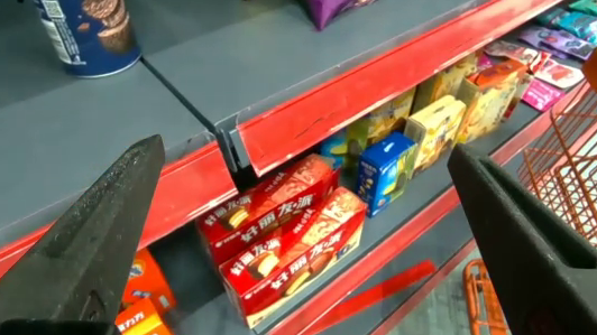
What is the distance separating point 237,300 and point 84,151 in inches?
13.36

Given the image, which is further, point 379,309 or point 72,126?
point 379,309

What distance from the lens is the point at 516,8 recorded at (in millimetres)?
430

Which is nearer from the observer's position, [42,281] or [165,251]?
[42,281]

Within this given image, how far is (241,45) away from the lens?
32.8cm

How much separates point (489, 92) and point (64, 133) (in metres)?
0.72

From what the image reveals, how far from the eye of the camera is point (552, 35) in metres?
1.09

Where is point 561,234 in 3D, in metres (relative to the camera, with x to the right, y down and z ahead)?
(0.060, 0.016, 0.089)

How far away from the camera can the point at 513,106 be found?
847 millimetres

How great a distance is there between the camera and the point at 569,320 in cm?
7.6

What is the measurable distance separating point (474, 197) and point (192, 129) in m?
0.19

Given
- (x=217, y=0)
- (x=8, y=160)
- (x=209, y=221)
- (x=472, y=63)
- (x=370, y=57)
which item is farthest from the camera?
(x=472, y=63)

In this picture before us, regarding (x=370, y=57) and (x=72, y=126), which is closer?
(x=72, y=126)

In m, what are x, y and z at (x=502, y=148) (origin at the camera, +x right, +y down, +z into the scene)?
(0.435, -0.041, 0.825)

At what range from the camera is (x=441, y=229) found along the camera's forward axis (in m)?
1.14

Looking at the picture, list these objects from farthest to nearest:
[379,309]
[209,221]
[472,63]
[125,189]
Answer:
[379,309] > [472,63] > [209,221] > [125,189]

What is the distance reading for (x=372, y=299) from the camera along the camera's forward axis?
3.225 ft

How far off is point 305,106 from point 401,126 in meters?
0.55

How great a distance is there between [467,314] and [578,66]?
0.71 meters

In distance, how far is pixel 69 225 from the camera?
8.2 cm

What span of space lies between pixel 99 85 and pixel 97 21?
49 millimetres

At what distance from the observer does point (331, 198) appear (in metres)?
0.59

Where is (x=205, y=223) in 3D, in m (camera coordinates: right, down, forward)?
(-0.142, 0.085, 0.553)
